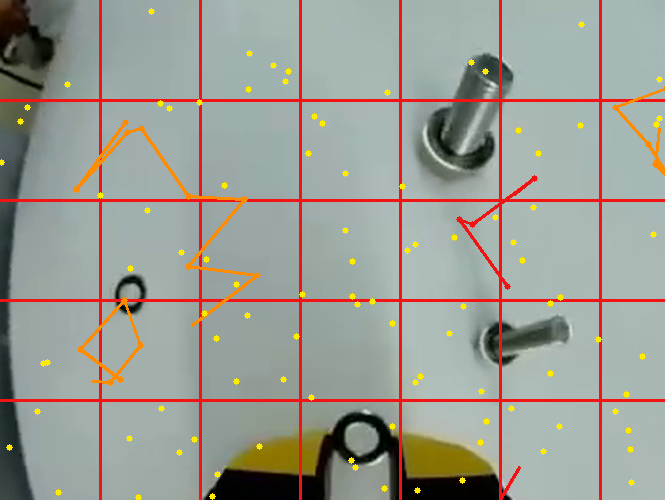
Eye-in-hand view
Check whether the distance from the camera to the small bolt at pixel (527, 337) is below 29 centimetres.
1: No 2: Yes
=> 2
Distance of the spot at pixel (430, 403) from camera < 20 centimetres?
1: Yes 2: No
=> 1
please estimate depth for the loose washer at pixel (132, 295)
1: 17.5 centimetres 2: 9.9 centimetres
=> 1
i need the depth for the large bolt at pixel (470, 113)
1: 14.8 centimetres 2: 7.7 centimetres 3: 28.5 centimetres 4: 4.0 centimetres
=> 1
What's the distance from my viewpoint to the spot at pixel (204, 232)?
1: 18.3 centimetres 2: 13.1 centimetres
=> 1
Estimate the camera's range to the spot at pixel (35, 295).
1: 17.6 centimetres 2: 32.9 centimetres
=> 1
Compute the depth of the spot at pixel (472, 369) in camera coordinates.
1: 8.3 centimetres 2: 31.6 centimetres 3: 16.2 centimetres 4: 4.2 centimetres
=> 3
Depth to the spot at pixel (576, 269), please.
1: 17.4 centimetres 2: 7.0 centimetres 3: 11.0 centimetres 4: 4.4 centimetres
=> 1
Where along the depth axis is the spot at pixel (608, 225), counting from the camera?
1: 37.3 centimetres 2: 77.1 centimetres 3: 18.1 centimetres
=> 3
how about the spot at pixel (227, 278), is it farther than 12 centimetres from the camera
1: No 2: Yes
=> 2
